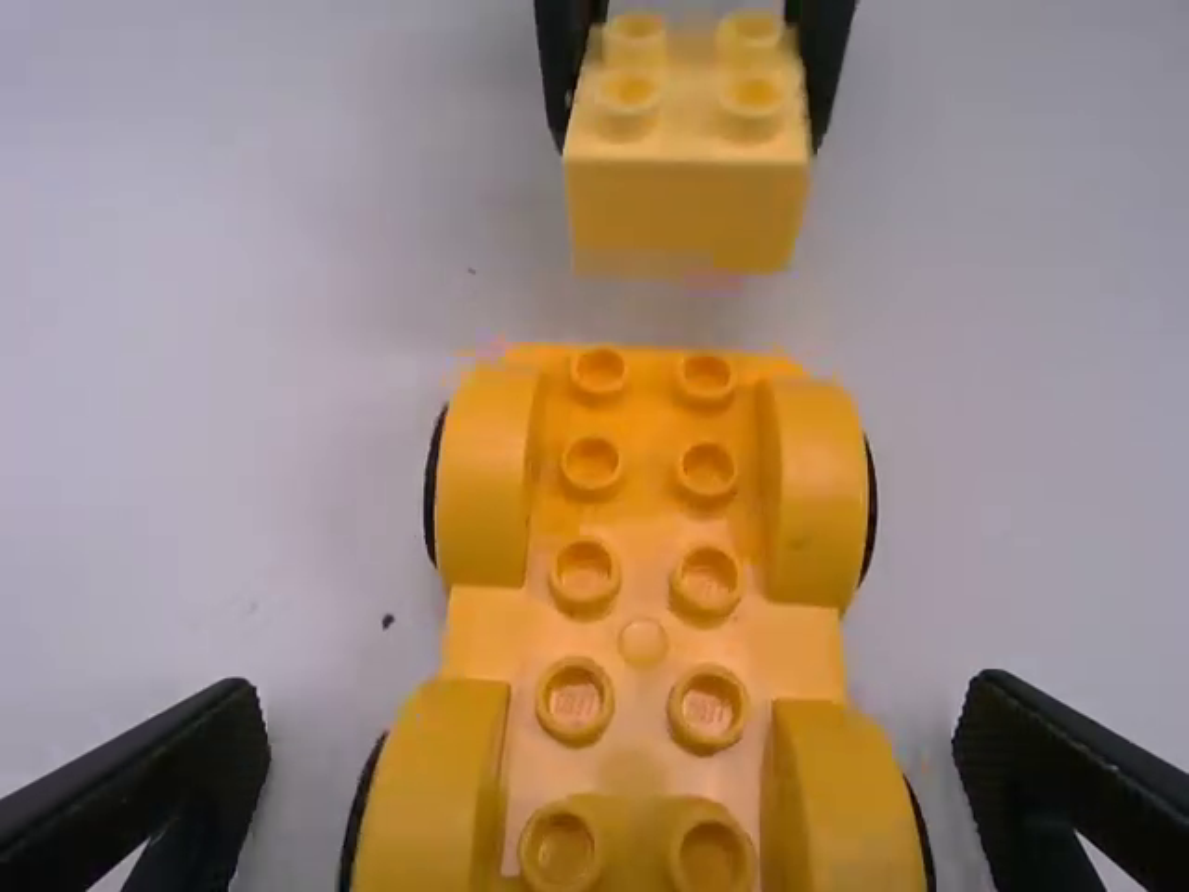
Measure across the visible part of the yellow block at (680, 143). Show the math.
Real size ≈ 3.2 cm
Edge pixels: (565, 145), (808, 141)
Size in pixels = √((808 - 565)² + (145 - 141)²) = 243 px
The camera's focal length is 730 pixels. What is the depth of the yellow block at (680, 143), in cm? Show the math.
Depth = focal length · real size / size in pixels = 730 · 3.2 / 243 = 9.6 cm
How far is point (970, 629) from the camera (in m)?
0.12
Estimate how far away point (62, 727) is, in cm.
10.6
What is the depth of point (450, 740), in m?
0.08
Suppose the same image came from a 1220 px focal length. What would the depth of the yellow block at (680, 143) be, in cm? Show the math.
Depth = focal length · real size / size in pixels = 1220 · 3.2 / 243 = 16.1 cm
